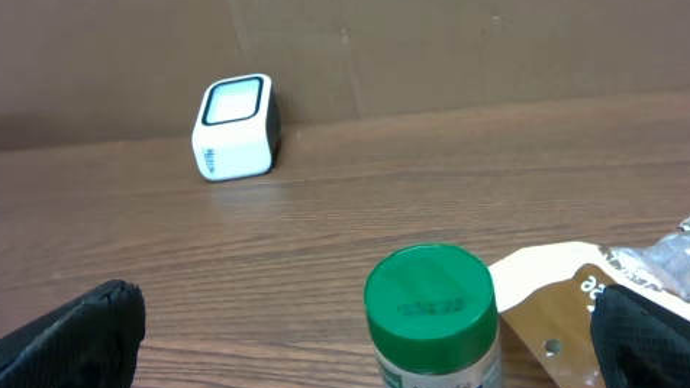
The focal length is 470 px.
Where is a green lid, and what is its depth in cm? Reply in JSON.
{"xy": [429, 304], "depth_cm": 22.3}
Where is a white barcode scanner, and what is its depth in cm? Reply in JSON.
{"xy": [237, 128], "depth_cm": 54.1}
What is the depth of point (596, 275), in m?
0.264
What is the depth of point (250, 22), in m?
0.627
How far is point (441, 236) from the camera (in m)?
0.396
